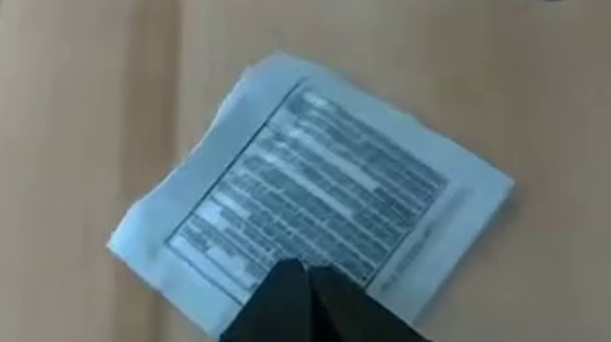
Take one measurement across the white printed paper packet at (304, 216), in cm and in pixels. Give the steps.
True span ~ 5.2 cm
Endpoints: (201, 141), (426, 304)
Apparent span = sqrt((426 - 201)**2 + (304 - 141)**2) = 278 px
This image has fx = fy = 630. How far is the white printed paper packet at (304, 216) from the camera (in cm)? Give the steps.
Distance from the camera = focal length * true span / apparent span = 630 * 5.2 / 278 = 11.8 cm
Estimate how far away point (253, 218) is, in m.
0.118
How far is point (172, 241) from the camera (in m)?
0.118
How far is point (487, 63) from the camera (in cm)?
12.6
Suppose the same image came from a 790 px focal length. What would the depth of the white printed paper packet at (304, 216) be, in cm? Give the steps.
Distance from the camera = focal length * true span / apparent span = 790 * 5.2 / 278 = 14.8 cm
